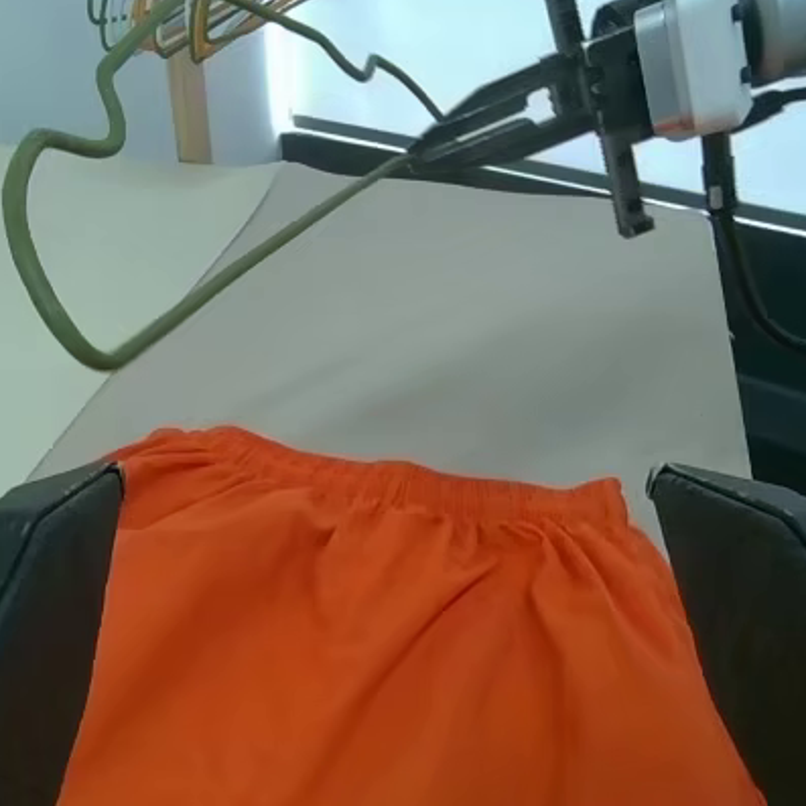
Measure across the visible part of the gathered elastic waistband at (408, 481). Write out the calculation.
Actual size ≈ 21.7 cm
Edges: (210, 454), (626, 511)
Size in the image = √((626 − 210)² + (511 − 454)²) = 420 px
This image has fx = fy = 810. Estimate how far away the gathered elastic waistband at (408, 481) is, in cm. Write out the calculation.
Depth = focal length × actual size ÷ size in the image = 810 × 21.7 ÷ 420 = 41.9 cm
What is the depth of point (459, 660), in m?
0.34
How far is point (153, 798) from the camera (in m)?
0.30
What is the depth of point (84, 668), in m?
0.09
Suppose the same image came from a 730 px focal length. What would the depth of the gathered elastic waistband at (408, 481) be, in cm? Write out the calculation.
Depth = focal length × actual size ÷ size in the image = 730 × 21.7 ÷ 420 = 37.7 cm
